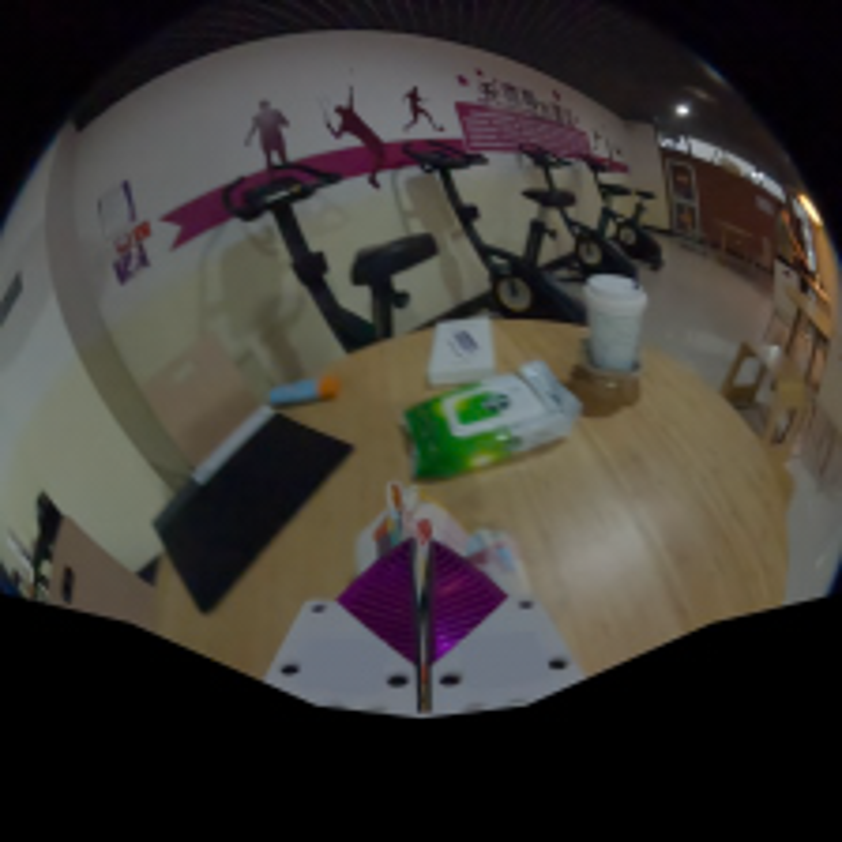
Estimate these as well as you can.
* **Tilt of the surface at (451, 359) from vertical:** 87°
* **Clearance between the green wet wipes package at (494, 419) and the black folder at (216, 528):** 91mm
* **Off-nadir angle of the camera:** 51°
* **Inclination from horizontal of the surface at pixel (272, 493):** 3°
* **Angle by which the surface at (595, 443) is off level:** 0°
